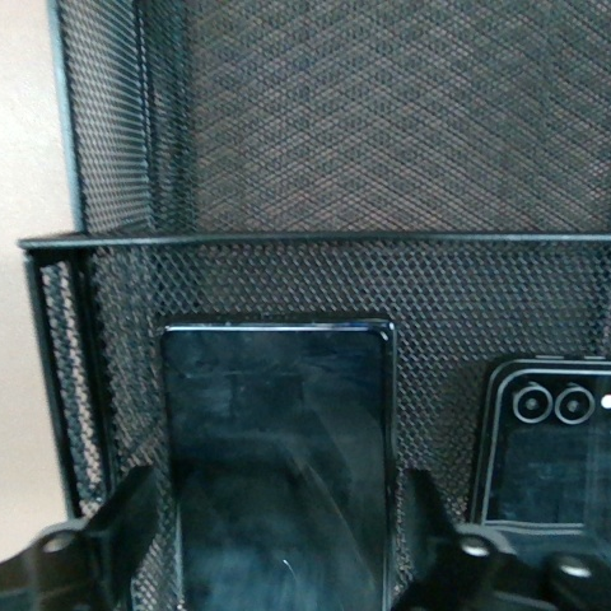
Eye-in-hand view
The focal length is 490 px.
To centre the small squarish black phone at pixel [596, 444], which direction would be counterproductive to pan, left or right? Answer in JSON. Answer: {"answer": "left"}
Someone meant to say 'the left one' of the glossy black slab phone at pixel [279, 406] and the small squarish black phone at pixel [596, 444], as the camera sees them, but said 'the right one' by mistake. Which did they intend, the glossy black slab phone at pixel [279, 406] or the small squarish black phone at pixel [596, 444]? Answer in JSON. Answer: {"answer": "the glossy black slab phone"}
